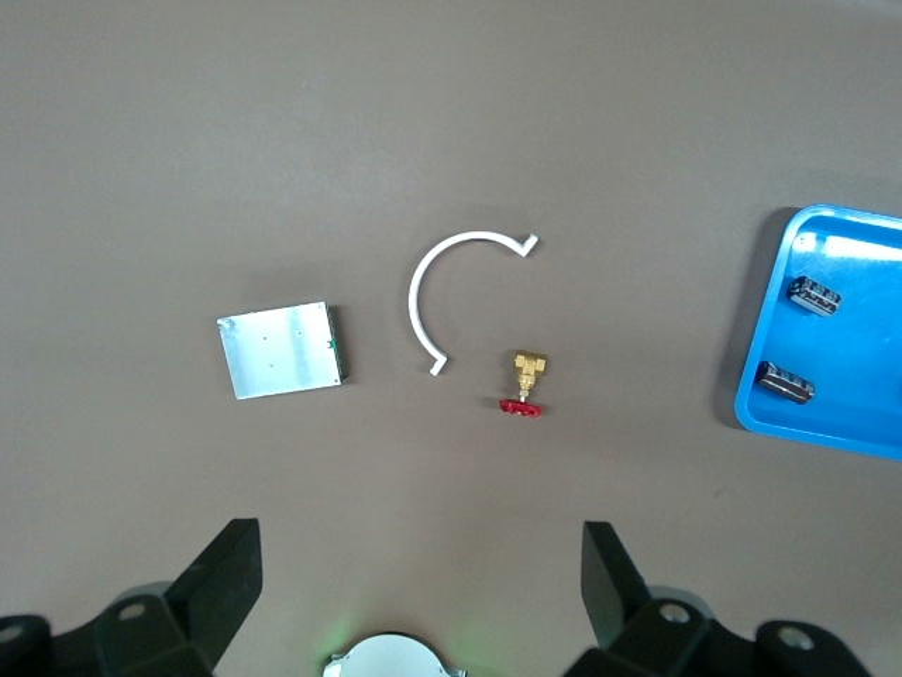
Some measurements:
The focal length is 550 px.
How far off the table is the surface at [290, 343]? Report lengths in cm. 3.4 centimeters
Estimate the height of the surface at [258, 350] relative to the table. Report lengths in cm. 3.4 centimeters
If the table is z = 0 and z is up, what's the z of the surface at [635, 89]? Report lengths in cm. 0.0 centimeters
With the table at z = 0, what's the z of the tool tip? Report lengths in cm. 50.0 centimeters
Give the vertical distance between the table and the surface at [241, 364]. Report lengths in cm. 3.4 centimeters
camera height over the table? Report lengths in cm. 65.0 centimeters
